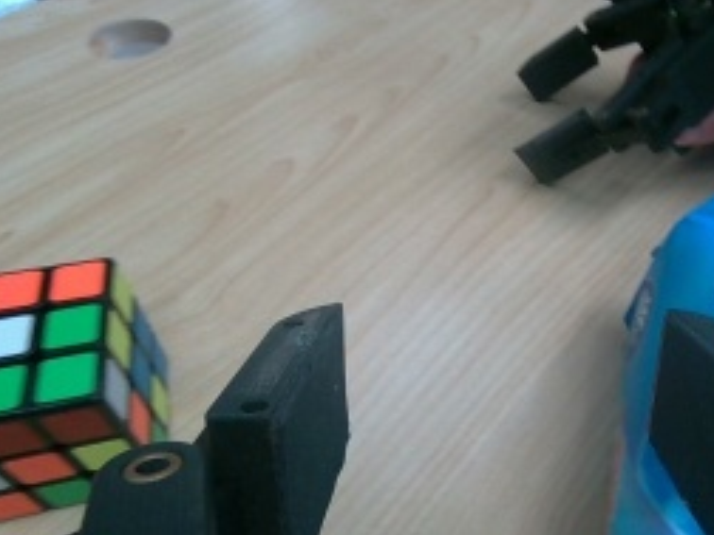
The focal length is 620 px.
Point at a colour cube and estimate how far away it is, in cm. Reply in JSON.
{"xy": [29, 394], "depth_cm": 16.4}
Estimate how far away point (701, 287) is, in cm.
18.4
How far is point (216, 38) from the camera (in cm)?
38.6
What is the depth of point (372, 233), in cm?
28.6
